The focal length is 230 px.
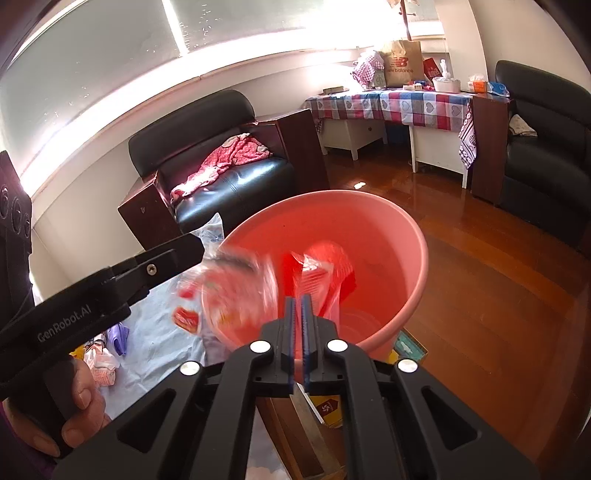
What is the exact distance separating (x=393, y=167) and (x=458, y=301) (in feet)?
3.57

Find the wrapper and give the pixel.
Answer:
(236, 291)

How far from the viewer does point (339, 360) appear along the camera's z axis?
0.236ft

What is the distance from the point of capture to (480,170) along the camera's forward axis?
779 mm

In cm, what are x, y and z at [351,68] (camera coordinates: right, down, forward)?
(41.0, -130.6, 129.3)

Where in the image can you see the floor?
(498, 295)

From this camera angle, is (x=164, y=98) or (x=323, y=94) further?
(x=323, y=94)

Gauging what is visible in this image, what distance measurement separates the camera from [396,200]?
3.585 ft

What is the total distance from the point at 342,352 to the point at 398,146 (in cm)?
195.6

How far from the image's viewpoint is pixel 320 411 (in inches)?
10.87

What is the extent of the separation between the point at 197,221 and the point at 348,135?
1261mm

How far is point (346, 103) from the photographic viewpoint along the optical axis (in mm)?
1299

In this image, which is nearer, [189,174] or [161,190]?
[161,190]

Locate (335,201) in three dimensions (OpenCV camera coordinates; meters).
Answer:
(0.049, -0.053, 0.281)

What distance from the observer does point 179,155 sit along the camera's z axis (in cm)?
111.4

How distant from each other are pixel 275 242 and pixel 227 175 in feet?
2.74

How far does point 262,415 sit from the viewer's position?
0.503 ft

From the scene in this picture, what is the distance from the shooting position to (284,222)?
0.30 m

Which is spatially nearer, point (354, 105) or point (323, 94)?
point (354, 105)
